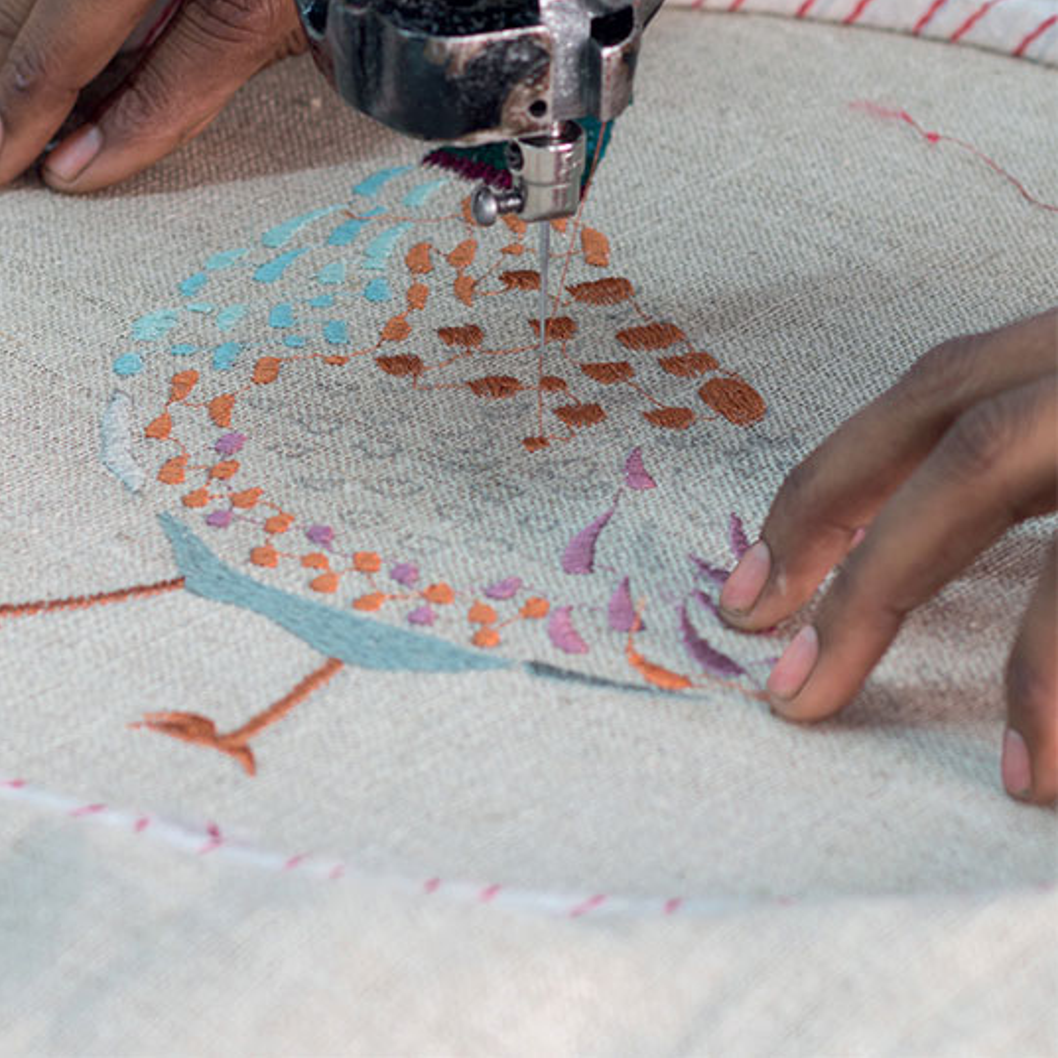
Input: will need to grip the sewing machine needle, how wide is it
Output: Roughly 1 millimeter.
Input: Range to the sewing machine needle?
Output: About 488 millimeters from the camera.
